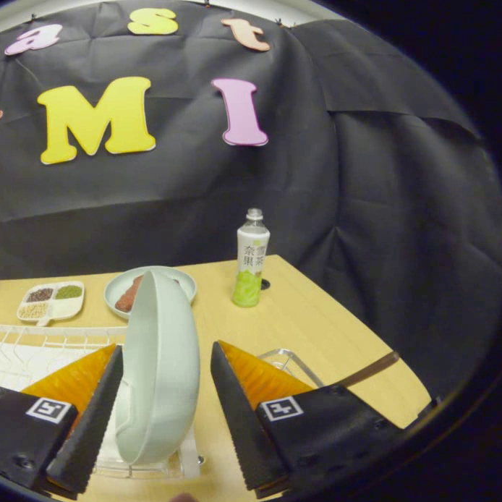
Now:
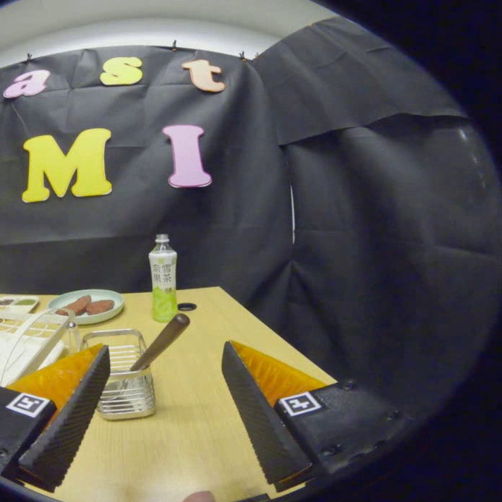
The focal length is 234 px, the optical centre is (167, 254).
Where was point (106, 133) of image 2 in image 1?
[144, 82]
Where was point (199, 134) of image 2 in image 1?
[251, 91]
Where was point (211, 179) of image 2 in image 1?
[267, 139]
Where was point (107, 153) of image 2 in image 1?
[147, 104]
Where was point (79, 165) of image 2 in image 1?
[113, 117]
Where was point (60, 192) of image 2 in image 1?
[90, 150]
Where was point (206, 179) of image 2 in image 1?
[262, 138]
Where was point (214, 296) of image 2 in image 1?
[280, 269]
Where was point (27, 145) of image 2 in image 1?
[42, 98]
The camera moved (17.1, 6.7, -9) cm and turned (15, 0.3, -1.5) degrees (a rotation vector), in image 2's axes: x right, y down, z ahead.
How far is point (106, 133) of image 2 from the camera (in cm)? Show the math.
Same point in image 1: (144, 82)
Lens distortion: too large to triangulate
Depth by eye: about 77.4 cm
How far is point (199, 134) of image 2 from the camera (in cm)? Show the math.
Same point in image 1: (251, 91)
Lens distortion: too large to triangulate
Depth by eye: about 81.0 cm
